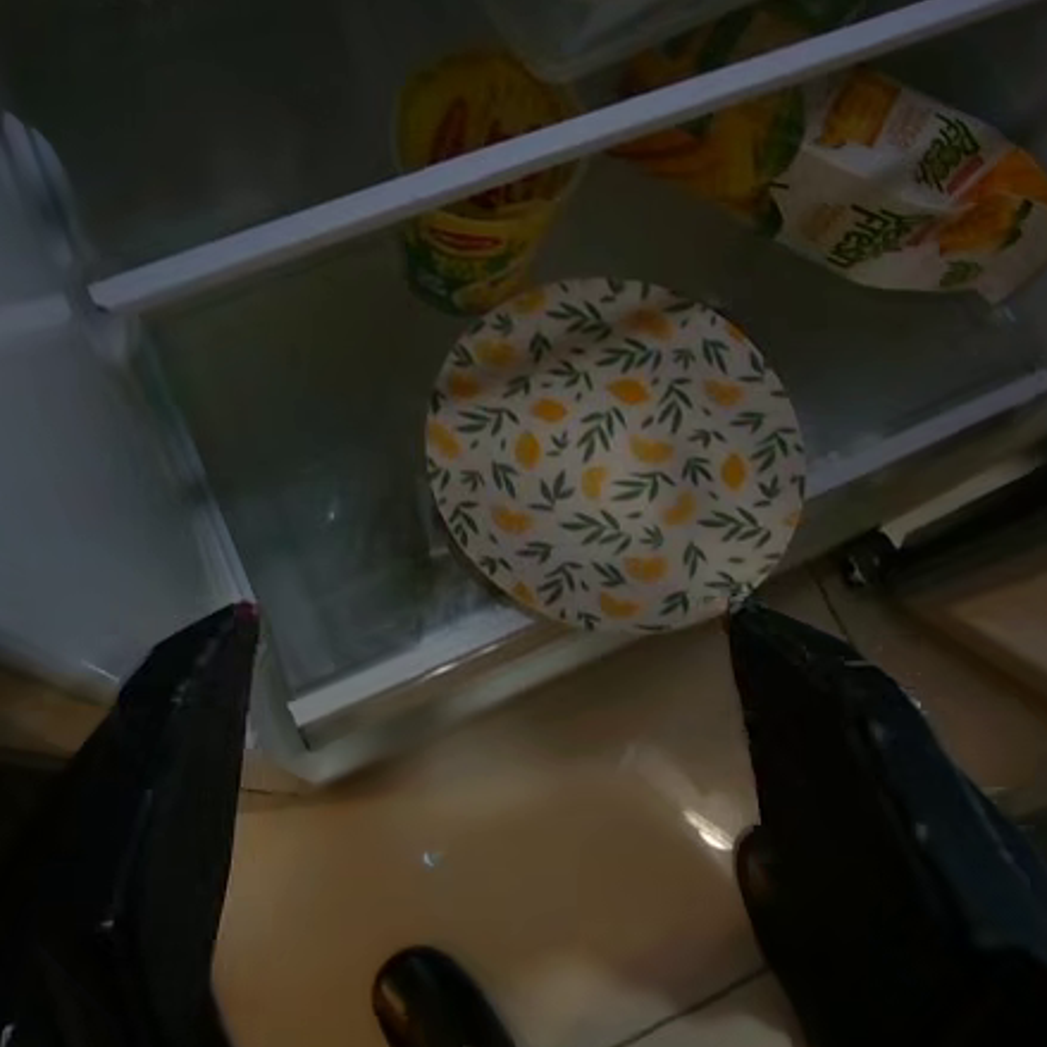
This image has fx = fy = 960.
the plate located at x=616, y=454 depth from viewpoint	13.2 in
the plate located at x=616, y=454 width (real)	5.3 in
